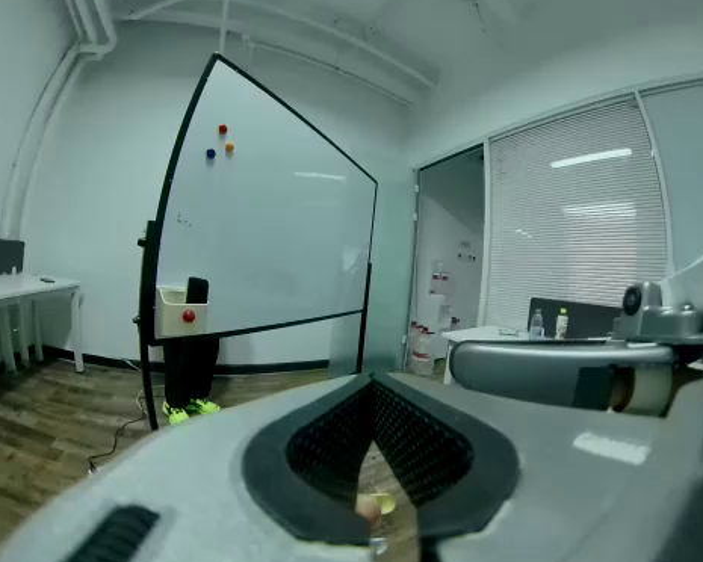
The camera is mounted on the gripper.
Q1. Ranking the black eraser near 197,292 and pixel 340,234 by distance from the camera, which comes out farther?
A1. Pixel 340,234 is more distant.

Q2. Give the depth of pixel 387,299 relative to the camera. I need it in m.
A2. Around 2.363 m.

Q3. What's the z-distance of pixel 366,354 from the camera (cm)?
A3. 222.5 cm.

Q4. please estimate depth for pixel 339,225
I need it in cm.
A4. I'd say 119.0 cm.

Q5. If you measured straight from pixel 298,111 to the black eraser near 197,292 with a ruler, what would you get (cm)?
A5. I'd say 225.2 cm.

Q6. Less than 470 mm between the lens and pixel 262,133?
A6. no

